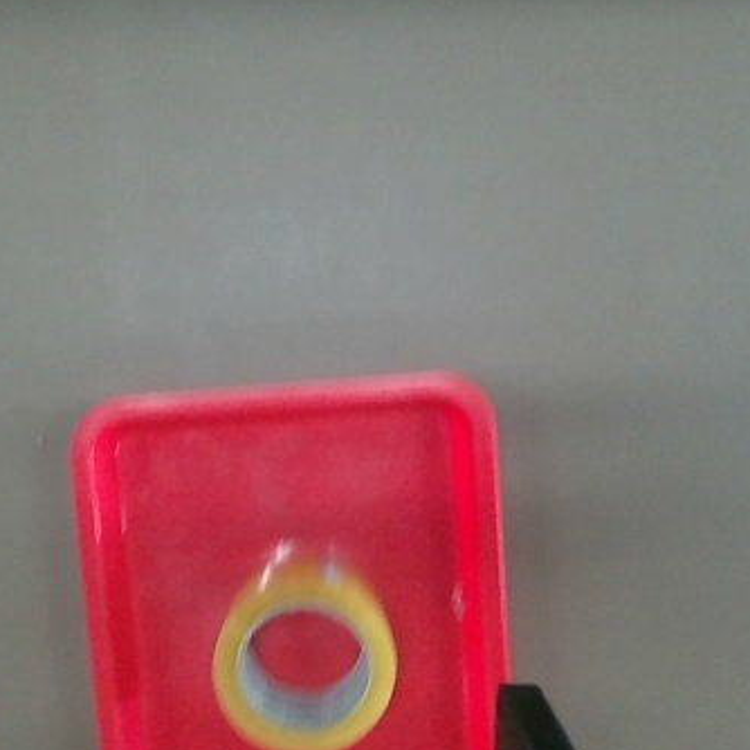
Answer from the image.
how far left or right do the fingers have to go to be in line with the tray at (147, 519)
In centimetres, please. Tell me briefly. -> 9.2 cm left to line up with the tray at (147, 519).
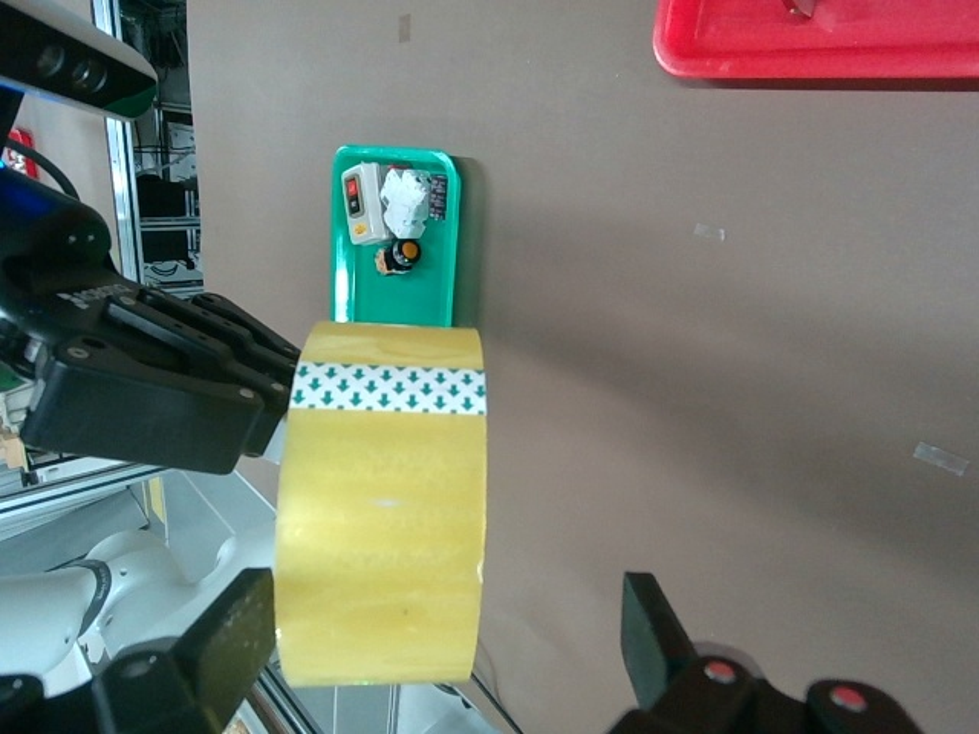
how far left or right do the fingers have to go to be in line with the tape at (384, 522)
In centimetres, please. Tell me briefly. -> 1.7 cm left to line up with the tape at (384, 522).
